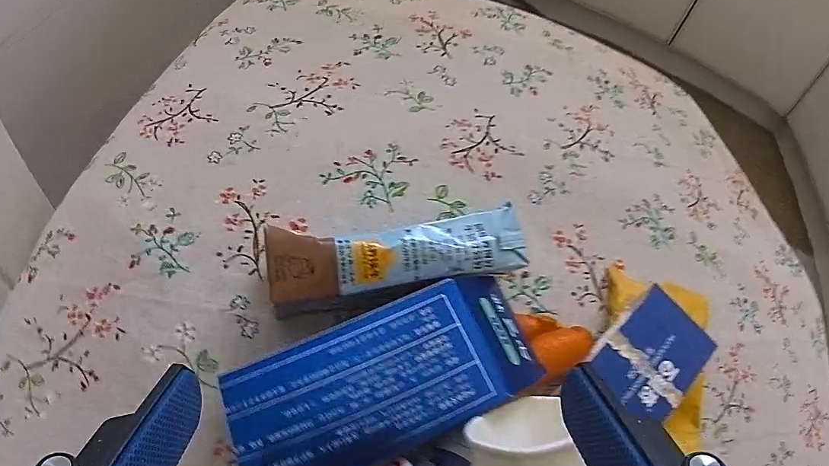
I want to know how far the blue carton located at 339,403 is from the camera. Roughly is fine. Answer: about 17 cm
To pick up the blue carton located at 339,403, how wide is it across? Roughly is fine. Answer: about 6 cm
